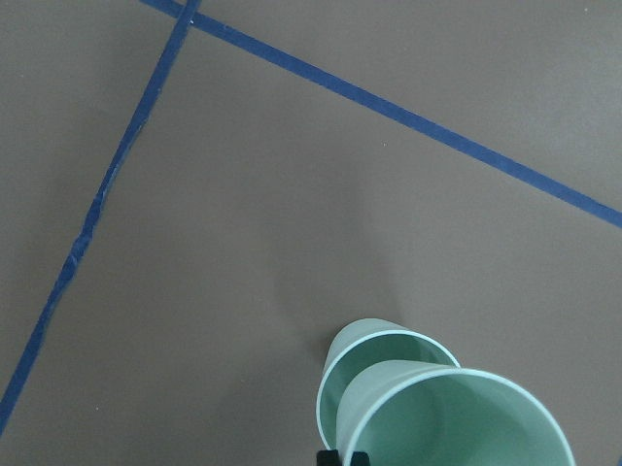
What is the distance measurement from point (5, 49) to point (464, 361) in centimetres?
37.0

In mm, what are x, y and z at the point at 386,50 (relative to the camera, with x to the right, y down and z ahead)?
(50, -122, 298)

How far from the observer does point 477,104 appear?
0.983 ft

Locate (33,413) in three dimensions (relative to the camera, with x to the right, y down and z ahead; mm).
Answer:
(-187, 120, 303)

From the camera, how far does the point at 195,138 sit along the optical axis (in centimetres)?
29.9

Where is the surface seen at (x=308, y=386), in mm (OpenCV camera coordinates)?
(-2, 103, 304)

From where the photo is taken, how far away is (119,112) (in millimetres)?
298

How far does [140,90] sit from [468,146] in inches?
8.70

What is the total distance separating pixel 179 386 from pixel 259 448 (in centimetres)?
6.8

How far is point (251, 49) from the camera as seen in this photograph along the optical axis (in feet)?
0.976

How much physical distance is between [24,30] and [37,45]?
13 mm

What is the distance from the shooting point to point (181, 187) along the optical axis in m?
0.300

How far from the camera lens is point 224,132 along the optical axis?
0.299 meters

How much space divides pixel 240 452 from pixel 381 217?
0.607ft

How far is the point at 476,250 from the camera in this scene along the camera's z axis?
30.2 centimetres

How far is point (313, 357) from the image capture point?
30.4 cm

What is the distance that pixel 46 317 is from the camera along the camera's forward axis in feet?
0.986

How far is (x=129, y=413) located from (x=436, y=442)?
0.200 metres
